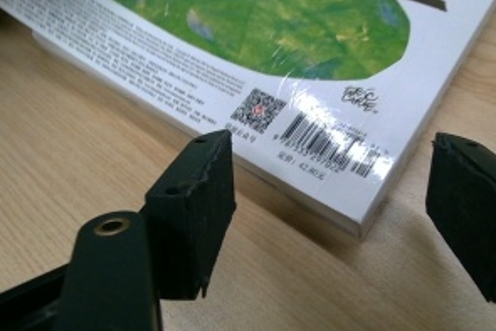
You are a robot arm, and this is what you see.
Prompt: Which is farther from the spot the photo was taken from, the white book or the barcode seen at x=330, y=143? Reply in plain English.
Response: As for the white book and the barcode seen at x=330, y=143, the farther away is the white book.

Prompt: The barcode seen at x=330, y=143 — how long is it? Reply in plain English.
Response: Judging from the image, the barcode seen at x=330, y=143 is about 3.0 cm long.

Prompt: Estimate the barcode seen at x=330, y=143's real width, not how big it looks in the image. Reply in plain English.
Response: The span of the barcode seen at x=330, y=143 from edge to edge is 1.4 cm.

